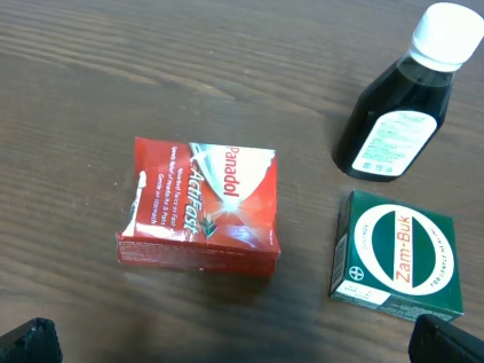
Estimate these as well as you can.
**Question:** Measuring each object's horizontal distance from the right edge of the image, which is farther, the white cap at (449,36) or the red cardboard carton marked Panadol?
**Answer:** the red cardboard carton marked Panadol

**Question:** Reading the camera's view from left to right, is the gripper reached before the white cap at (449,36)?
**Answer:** yes

